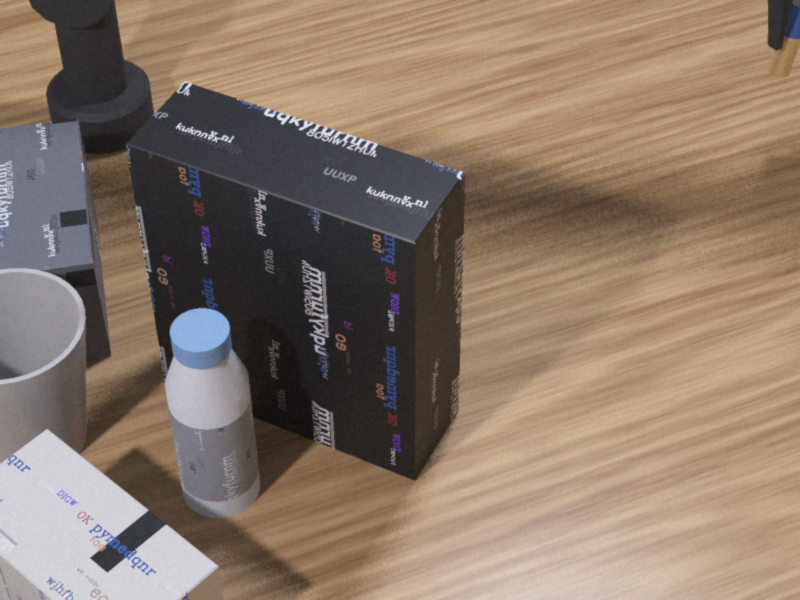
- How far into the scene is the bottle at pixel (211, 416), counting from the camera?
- 84.9 cm.
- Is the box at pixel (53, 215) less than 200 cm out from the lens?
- Yes.
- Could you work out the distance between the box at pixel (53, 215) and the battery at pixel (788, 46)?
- 47.1 cm.
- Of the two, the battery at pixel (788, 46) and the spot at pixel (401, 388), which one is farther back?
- The battery at pixel (788, 46).
